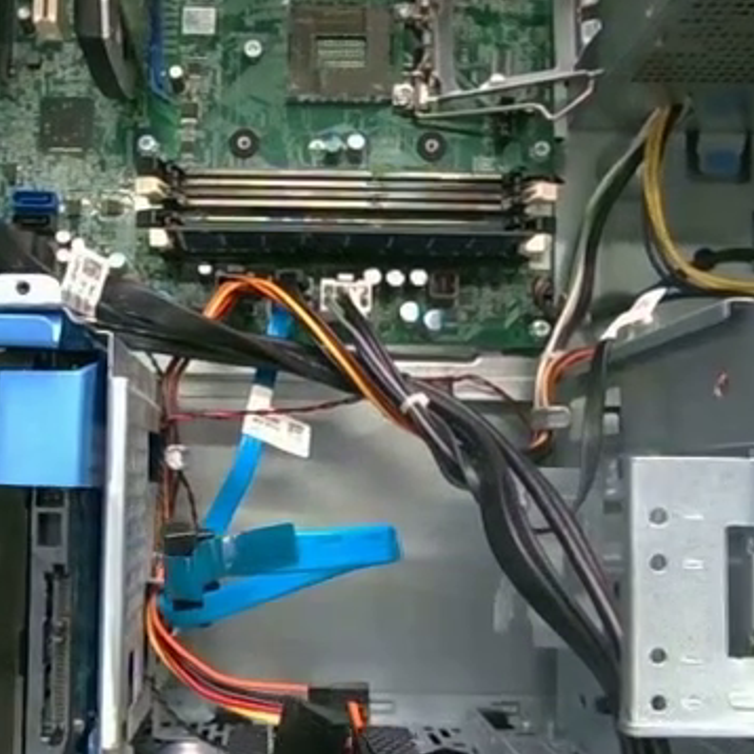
The span of the small square chip at [66, 116] from edge to edge is 21 millimetres.
